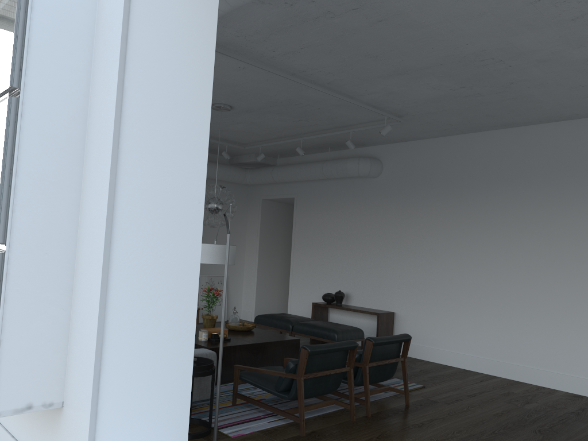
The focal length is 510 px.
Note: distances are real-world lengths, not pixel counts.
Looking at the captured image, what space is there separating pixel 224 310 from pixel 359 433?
1.66 metres

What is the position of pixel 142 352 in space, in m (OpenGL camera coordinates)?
(-0.51, -0.44, -1.70)

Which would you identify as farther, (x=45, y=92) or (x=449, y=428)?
(x=449, y=428)

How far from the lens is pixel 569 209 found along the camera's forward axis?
20.0 feet

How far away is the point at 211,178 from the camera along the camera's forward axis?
9847 mm

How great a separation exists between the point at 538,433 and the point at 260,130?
17.3ft

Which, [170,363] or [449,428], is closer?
[170,363]

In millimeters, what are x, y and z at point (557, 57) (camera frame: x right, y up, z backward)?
(2247, 1389, -4346)

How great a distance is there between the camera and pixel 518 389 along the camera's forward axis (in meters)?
5.93

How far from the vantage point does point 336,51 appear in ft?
14.8

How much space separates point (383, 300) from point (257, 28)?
498 cm

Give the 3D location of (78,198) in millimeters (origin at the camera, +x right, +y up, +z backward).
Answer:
(-1146, 114, -2706)

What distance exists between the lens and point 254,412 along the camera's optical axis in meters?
4.47

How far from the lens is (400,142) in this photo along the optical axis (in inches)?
310

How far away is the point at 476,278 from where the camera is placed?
684 cm

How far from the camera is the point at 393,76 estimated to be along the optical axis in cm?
504

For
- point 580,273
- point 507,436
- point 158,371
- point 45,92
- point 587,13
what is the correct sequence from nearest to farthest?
1. point 158,371
2. point 45,92
3. point 587,13
4. point 507,436
5. point 580,273

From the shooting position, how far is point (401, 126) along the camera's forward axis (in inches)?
272

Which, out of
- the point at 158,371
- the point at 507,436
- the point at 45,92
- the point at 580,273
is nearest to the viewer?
the point at 158,371

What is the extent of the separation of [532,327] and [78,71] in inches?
229

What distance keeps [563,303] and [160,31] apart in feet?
19.3

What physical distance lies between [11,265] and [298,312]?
7.02 m
